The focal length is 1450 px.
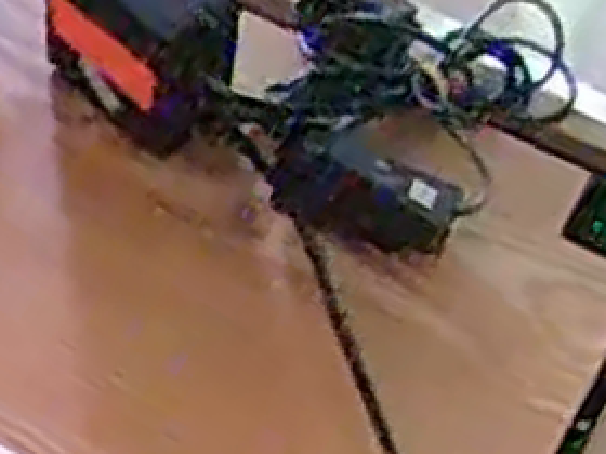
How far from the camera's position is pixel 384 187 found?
2.026 ft

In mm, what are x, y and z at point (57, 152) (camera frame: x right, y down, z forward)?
(-109, -33, 643)

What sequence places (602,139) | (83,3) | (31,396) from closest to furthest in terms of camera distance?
(31,396) < (83,3) < (602,139)

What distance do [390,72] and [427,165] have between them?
0.04m

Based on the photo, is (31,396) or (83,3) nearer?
(31,396)

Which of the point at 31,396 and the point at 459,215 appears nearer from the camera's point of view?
the point at 31,396

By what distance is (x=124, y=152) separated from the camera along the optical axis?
628 millimetres

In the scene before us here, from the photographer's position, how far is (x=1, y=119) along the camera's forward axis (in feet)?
2.12

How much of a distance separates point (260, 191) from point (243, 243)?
0.90 inches

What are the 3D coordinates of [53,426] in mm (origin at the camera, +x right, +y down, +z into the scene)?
(-97, 77, 554)

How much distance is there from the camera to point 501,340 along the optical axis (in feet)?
2.00

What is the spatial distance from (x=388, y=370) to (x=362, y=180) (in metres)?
0.08

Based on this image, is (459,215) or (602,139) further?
(602,139)

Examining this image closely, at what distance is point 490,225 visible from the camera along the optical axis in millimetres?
634

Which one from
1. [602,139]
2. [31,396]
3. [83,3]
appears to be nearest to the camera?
[31,396]

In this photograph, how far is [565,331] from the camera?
0.62 m

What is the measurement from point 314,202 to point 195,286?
0.06m

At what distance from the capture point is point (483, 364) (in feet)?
1.97

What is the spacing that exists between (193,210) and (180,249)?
17mm

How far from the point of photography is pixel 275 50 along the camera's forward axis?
63.8 centimetres

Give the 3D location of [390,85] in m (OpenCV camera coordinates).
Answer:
(0.037, -0.061, 0.635)

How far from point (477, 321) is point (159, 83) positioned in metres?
0.17

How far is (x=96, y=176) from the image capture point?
0.63m
